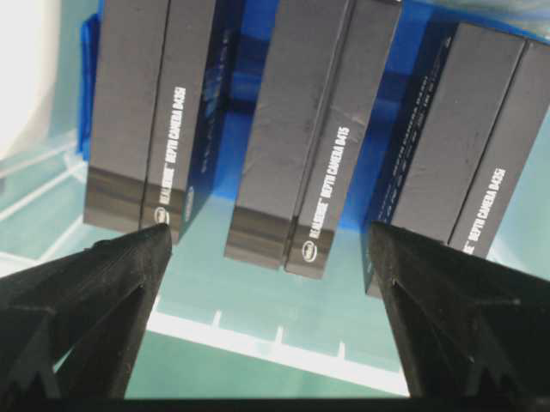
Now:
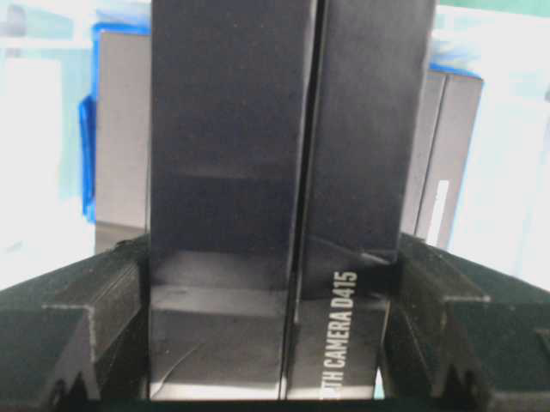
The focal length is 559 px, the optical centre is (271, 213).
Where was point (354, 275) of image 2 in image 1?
moved
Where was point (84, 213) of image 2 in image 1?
[80, 150]
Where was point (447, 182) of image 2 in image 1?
[503, 170]
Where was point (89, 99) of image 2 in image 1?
[95, 18]
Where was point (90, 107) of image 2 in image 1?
[94, 29]
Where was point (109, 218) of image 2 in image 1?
[105, 165]
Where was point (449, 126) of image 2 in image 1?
[517, 104]
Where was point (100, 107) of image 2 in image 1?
[103, 32]
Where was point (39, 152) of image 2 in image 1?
[29, 77]
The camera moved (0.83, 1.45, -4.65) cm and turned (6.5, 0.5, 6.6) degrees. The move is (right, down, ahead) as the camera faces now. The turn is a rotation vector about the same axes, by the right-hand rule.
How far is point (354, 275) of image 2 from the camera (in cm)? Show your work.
In image 1: it moved, so can't triangulate
Estimated depth: about 12.0 cm
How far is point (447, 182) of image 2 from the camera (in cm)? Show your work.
In image 1: (503, 170)
Lens distortion: small
With the camera's turn undone = (503, 170) rotated by (-6.5, -0.5, -6.6) degrees = (493, 208)
Disparity in x = 493 - 447 = 46 px
Pixels from centre = 493 - 271 = 222 px
Depth = (focal length * move right - pixels from centre * move ahead) / disparity = (559 * 0.83 - 222 * (-4.65)) / 46 = (463.97 - (-1032.3)) / 46 = 1496.27 / 46 = 32.5 cm
